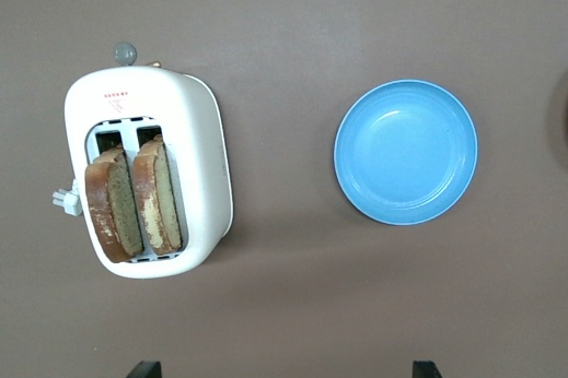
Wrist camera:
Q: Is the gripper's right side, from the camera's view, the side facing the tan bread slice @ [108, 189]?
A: no
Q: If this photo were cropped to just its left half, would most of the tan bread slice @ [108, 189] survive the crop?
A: yes
